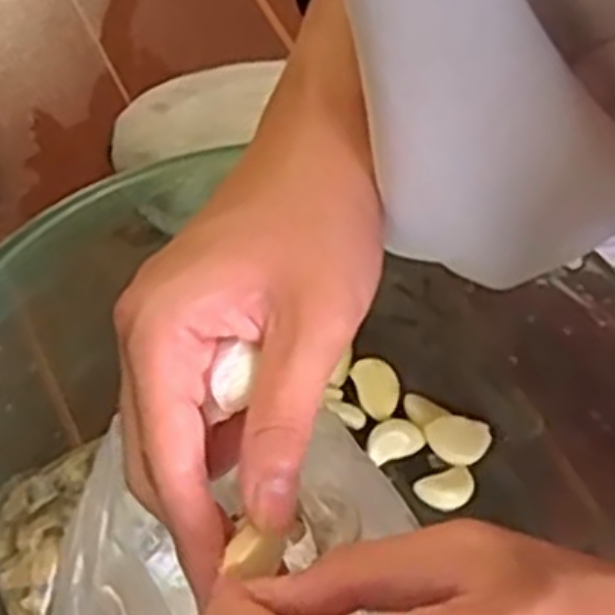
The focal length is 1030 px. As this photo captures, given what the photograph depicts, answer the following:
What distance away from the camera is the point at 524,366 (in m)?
0.447

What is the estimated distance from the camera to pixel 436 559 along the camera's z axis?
0.922 ft

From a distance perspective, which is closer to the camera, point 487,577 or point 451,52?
point 451,52

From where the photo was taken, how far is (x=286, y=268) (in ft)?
0.996

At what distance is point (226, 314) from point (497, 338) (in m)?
0.178

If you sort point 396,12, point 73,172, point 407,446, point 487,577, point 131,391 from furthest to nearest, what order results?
point 73,172
point 407,446
point 131,391
point 487,577
point 396,12

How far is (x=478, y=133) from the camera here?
0.894ft

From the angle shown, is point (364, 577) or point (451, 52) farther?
point (364, 577)

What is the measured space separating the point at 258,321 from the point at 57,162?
268 millimetres

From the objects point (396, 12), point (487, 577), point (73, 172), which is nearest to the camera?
point (396, 12)

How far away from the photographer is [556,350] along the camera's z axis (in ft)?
1.397

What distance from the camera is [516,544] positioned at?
11.01 inches

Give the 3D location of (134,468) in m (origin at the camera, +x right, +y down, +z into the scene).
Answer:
(-0.053, 0.049, 0.314)

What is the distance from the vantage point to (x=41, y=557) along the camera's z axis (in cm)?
39.7

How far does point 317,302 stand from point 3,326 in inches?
5.40

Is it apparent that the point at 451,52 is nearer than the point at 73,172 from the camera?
Yes

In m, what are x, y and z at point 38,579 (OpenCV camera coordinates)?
(-0.104, 0.105, 0.398)

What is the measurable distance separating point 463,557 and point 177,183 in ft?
0.651

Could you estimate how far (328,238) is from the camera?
308 millimetres

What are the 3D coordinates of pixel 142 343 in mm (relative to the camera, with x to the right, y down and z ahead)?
(-48, 10, 298)

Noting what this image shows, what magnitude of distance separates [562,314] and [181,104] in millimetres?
206

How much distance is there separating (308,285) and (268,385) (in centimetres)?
3.2

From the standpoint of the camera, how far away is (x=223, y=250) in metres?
0.302
